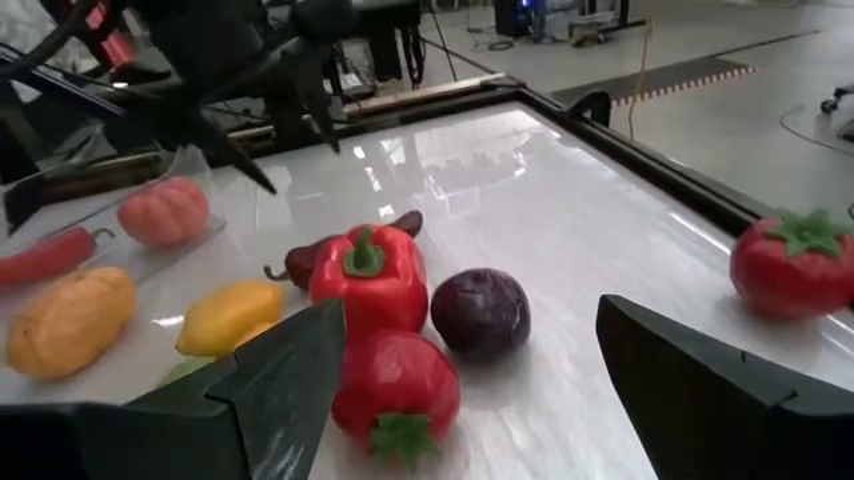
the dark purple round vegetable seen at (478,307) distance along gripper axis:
5.4 inches
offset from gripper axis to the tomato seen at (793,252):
7.8 inches to the right, then 1.5 inches down
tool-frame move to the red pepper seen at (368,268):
2.0 inches to the left, then 2.1 inches down, then 6.0 inches forward
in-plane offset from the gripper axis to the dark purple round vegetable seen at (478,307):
0.6 inches to the right, then 2.8 inches down
